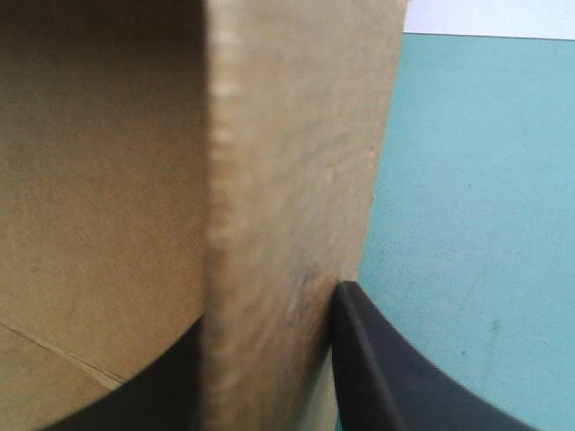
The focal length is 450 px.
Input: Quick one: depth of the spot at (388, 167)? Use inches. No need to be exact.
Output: roughly 20 inches
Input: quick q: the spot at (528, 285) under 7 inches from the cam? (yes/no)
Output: no
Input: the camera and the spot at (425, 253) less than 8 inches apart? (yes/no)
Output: no
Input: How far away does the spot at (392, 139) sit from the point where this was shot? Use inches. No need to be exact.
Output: roughly 21 inches
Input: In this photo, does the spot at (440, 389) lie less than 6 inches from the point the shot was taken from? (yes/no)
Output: yes
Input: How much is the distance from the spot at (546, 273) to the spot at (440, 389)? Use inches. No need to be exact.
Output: roughly 16 inches
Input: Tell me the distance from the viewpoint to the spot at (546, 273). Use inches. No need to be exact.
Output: roughly 17 inches
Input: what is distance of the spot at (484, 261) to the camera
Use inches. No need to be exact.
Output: roughly 18 inches
